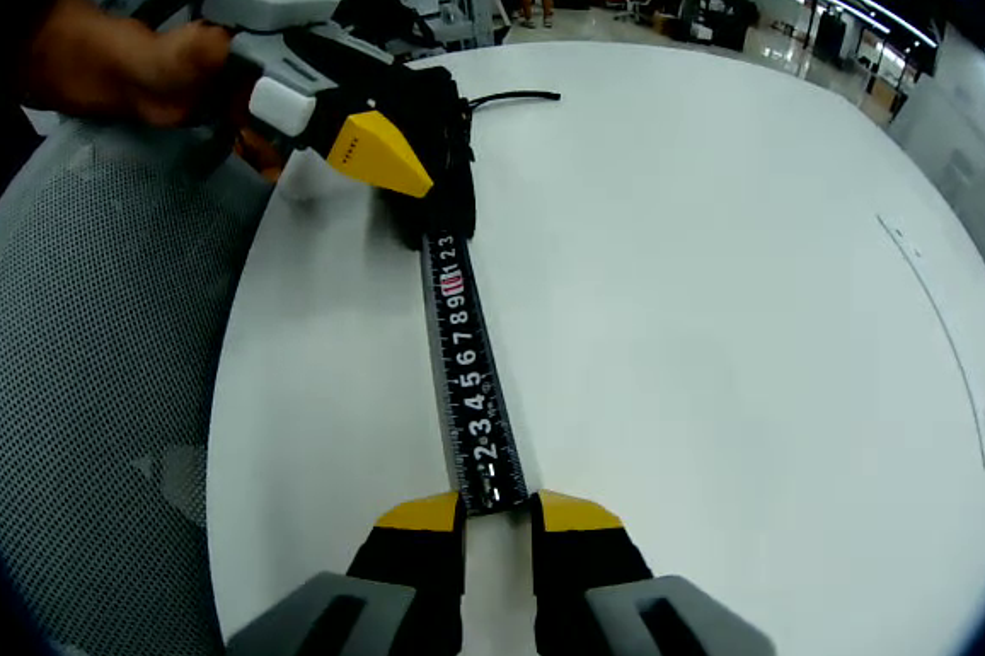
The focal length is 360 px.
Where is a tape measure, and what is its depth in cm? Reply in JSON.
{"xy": [479, 438], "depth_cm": 12.5}
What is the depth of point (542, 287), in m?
0.177
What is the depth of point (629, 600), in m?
0.052
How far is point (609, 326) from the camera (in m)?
0.162
